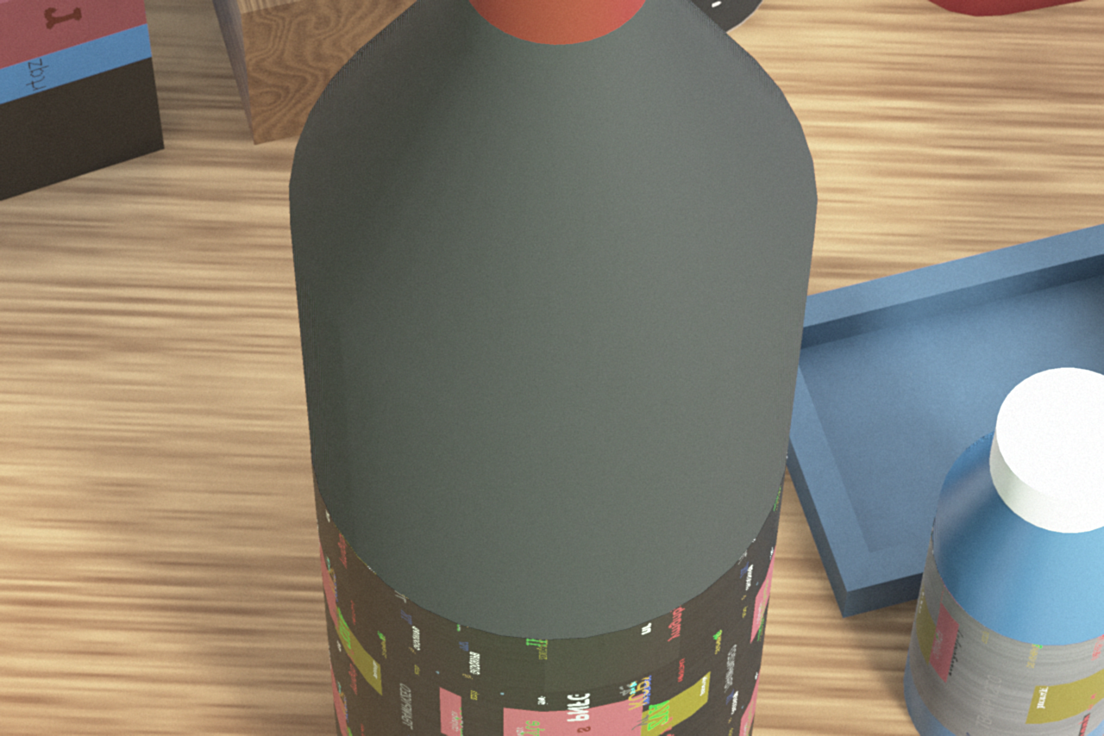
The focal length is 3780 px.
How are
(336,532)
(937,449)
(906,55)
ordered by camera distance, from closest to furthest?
1. (336,532)
2. (937,449)
3. (906,55)

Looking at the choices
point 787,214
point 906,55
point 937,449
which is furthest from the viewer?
point 906,55

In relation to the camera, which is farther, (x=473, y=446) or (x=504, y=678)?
(x=504, y=678)

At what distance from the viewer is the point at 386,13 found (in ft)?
2.895

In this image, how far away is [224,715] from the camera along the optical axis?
0.835 meters

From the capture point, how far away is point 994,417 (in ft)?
2.861

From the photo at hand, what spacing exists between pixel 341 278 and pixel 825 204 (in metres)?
0.312

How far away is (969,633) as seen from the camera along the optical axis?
77.9 centimetres

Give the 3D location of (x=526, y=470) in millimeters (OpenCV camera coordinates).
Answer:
(-4, 17, 620)

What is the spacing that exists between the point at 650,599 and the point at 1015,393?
115 millimetres

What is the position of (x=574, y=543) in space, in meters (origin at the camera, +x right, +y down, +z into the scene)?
(0.004, 0.030, 0.641)

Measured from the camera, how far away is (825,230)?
2.959ft

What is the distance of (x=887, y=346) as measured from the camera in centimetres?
88.2

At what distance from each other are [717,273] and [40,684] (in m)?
0.287

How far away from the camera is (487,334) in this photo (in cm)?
59.9

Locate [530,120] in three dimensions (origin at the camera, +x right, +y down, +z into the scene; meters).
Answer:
(-0.003, -0.038, 0.578)

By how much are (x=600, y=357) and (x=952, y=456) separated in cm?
28.1

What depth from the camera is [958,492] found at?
2.513 feet

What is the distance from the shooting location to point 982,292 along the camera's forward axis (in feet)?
2.897

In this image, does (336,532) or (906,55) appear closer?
(336,532)

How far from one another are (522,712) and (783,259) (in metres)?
0.124

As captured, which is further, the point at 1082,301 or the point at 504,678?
the point at 1082,301

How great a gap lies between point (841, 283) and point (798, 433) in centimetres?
5.2
